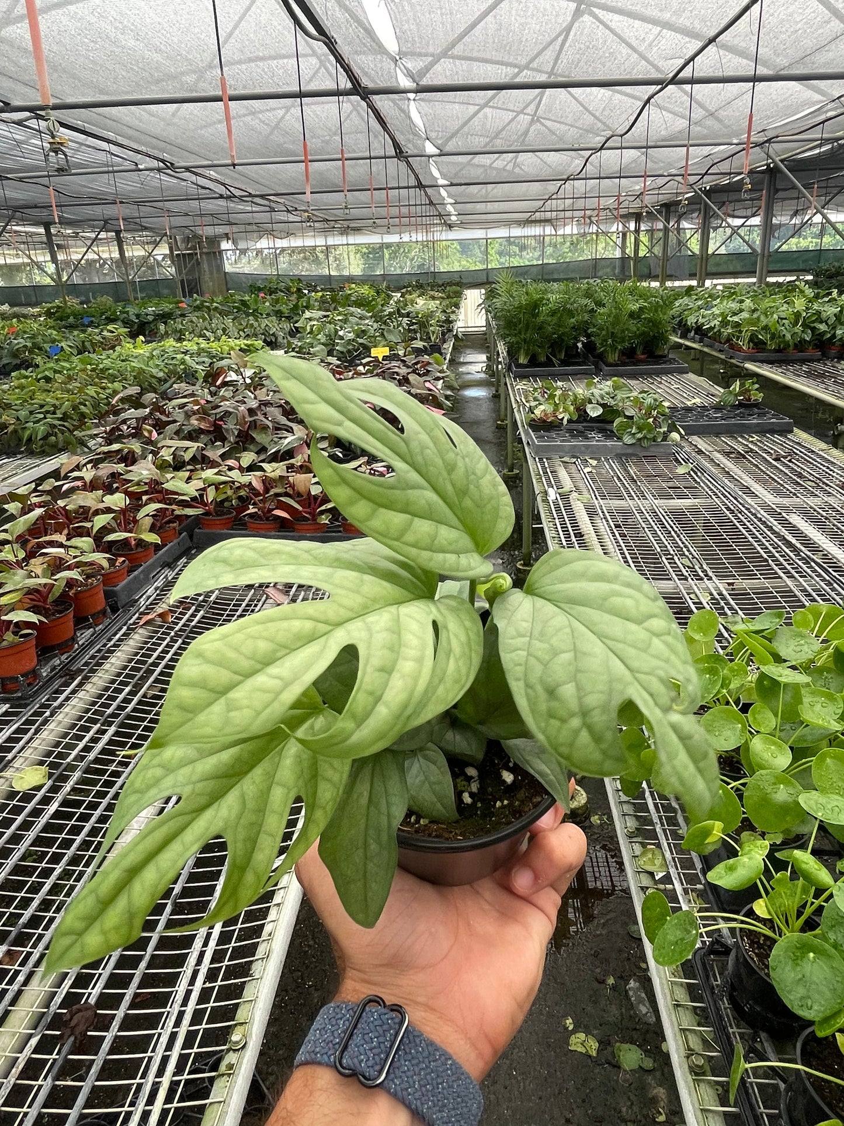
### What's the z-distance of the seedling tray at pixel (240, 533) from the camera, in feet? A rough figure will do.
7 ft.

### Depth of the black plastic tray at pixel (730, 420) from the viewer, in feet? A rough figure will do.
9 ft.

